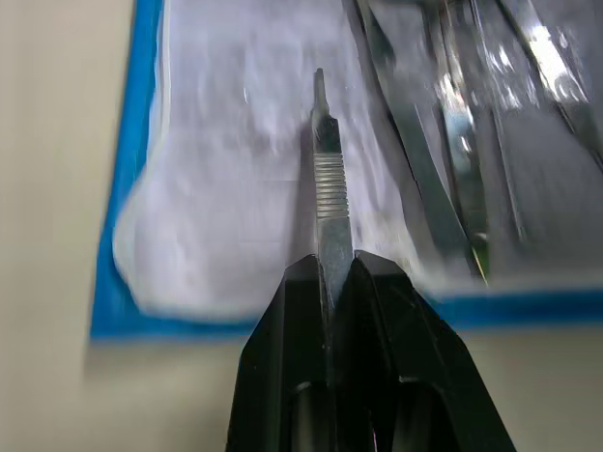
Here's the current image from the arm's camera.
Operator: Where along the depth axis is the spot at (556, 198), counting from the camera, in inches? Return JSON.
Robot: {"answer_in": 4.7}
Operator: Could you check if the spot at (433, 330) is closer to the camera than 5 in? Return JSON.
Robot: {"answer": true}
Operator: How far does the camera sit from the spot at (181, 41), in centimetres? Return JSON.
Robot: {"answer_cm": 15.0}
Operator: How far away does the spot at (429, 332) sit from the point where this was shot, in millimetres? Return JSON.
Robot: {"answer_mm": 64}
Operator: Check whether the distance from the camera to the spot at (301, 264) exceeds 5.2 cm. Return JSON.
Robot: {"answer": true}
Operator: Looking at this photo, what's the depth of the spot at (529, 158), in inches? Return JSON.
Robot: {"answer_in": 4.9}
